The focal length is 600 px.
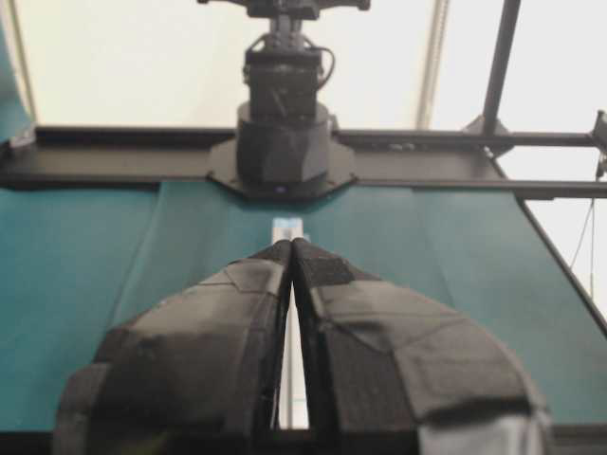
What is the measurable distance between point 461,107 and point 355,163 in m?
0.98

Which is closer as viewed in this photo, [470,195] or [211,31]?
[470,195]

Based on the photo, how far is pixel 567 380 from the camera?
0.50 m

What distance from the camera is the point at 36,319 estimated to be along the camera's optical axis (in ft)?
1.74

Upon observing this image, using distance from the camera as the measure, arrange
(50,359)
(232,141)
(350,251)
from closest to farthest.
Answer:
(50,359), (350,251), (232,141)

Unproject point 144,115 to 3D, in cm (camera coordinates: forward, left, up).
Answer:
(161.8, 39.6, 29.1)

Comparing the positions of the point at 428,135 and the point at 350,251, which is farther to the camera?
the point at 428,135

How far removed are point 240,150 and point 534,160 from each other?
1.460 feet

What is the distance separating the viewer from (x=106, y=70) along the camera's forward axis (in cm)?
155.7

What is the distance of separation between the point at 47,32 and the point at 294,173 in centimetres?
110.3

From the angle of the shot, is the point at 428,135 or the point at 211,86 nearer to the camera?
the point at 428,135

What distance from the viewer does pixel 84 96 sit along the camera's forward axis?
1.60 m

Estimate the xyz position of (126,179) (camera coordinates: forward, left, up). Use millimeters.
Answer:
(716, 197, 52)

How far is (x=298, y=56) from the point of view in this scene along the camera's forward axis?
0.64 metres

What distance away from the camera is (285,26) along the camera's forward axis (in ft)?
2.06

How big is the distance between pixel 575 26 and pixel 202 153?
1117mm

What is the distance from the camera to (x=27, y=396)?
46.1 cm

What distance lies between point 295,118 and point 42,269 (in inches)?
12.47

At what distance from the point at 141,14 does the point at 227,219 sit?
101.0cm

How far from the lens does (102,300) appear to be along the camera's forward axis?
555mm

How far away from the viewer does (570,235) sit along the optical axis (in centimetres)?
71.3

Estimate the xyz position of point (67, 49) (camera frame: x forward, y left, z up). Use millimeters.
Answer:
(1533, 572, 444)

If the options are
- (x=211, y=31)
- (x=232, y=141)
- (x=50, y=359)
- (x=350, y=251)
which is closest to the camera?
(x=50, y=359)
